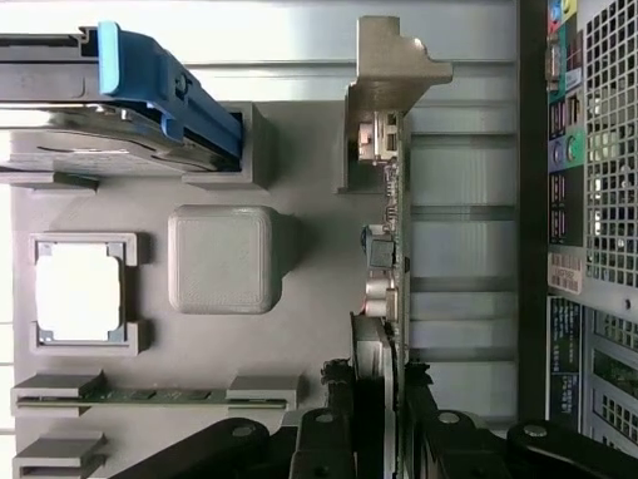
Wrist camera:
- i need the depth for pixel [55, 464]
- 25.7 cm
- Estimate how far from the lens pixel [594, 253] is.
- 20.3 cm
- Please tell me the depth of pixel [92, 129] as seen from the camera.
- 13.7 cm
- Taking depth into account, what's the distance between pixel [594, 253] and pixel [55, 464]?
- 27.9 cm
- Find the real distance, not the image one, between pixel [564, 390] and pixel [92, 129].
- 24.8 cm
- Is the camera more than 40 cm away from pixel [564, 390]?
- No
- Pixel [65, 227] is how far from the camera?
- 27.7 cm
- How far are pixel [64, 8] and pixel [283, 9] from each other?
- 12.4 cm
